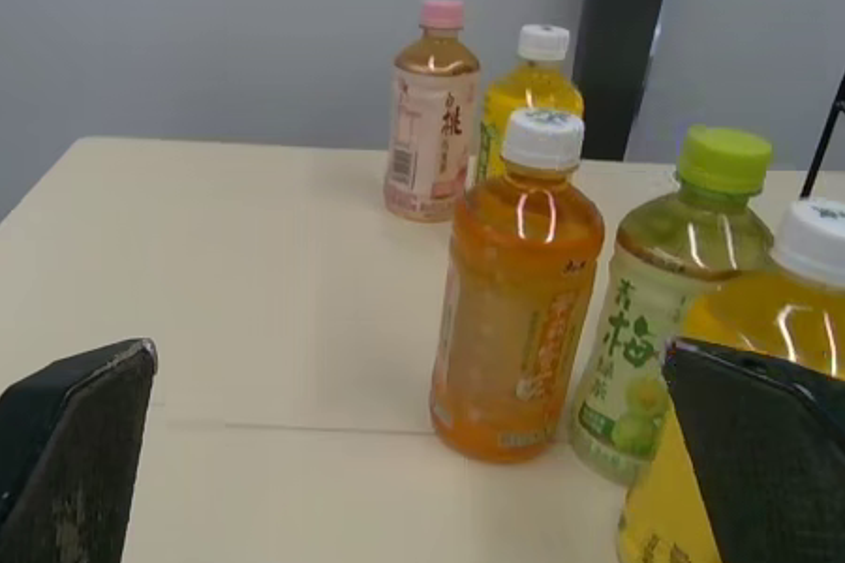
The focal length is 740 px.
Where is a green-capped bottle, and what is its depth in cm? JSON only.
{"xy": [697, 235], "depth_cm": 27.4}
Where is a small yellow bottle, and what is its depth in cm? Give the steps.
Position in the image: (536, 85)
Edges: (485, 101), (582, 108)
Size in the image = sqrt((582 - 485)**2 + (108 - 101)**2) = 97 px
Physical size ~ 5.7 cm
Distance from the camera = focal length * physical size / size in the image = 740 * 5.7 / 97 = 43.5 cm
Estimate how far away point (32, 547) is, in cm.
6.3
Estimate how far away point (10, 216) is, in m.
0.55
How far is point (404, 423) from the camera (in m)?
0.36
